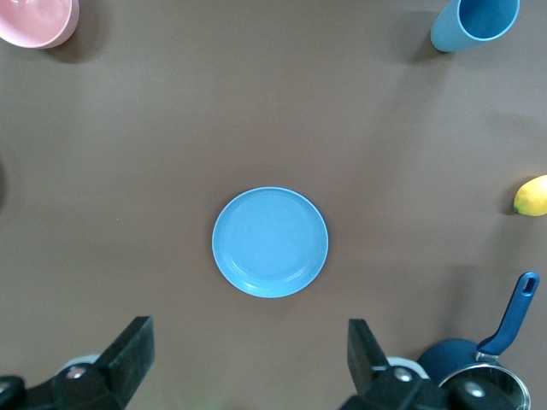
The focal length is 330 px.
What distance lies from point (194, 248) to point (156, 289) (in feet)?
0.353

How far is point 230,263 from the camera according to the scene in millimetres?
591

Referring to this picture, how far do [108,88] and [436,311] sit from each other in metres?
0.699

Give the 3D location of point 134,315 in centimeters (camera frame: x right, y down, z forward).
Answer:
(-26.6, 20.6, 62.0)

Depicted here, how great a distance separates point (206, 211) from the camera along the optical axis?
580 millimetres

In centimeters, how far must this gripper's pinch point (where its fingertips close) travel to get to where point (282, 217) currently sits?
41.5

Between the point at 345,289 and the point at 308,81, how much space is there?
37.1 centimetres

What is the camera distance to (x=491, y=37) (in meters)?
0.459

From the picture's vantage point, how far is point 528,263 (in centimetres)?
59.4

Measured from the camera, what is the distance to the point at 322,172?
1.853 ft

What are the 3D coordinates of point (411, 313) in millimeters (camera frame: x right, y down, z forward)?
(254, 199, 614)

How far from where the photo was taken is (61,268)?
0.603 m

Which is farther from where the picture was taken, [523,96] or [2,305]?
[2,305]

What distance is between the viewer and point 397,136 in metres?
0.552

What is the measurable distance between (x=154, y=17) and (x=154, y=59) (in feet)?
0.206

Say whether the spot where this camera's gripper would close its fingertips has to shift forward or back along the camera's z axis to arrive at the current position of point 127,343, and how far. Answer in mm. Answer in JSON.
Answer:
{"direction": "back", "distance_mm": 40}

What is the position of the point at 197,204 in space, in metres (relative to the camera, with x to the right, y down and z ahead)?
(-0.137, -0.003, 0.578)

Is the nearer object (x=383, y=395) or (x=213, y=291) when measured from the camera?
(x=383, y=395)

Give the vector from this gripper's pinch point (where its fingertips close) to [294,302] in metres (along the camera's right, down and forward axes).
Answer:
(0.046, 0.119, 0.448)

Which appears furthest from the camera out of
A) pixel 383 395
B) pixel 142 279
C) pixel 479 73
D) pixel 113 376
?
pixel 142 279

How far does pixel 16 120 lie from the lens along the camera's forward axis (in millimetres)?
552

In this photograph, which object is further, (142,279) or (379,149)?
(142,279)

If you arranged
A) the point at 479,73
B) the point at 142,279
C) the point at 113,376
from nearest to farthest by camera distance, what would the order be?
the point at 113,376 < the point at 479,73 < the point at 142,279

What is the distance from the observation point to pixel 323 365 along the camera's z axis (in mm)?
637

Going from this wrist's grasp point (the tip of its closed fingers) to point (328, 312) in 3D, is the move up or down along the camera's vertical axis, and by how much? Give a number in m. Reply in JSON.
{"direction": "down", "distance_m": 0.138}

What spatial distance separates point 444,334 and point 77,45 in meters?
0.820

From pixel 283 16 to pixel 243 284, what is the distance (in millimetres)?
450
